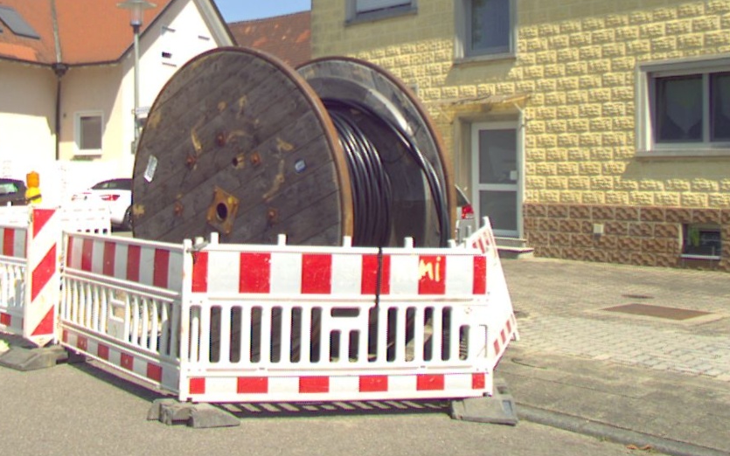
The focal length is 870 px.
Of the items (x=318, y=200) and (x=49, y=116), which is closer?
(x=318, y=200)

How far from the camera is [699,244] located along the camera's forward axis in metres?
14.6

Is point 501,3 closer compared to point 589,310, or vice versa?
point 589,310

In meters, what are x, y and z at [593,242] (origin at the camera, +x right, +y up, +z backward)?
(3.65, -0.19, -15.61)

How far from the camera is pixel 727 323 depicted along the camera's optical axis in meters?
9.57

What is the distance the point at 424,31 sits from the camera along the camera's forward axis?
57.6 feet

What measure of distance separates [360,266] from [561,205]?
10.7 meters

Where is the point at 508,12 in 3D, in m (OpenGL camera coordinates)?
(2.55, 3.84, -16.50)

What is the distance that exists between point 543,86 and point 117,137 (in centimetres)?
1557

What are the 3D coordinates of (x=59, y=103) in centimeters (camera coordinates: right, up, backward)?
(-1019, 402, -2788)

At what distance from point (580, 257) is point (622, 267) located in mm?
994

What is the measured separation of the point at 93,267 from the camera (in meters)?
6.42

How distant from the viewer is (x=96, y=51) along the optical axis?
27.1m

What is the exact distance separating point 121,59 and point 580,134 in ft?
51.4

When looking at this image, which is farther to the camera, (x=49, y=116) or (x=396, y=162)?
(x=49, y=116)

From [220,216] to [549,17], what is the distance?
10.7 metres

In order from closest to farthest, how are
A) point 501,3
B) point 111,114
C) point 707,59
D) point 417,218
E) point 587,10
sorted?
point 417,218 < point 707,59 < point 587,10 < point 501,3 < point 111,114

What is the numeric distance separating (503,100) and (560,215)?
7.03ft

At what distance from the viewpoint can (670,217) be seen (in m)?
14.8

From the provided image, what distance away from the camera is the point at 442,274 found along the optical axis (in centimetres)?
582

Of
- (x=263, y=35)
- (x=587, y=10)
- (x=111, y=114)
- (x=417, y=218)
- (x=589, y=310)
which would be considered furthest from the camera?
(x=263, y=35)

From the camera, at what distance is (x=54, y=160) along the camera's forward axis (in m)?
28.0

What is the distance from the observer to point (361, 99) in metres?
7.13
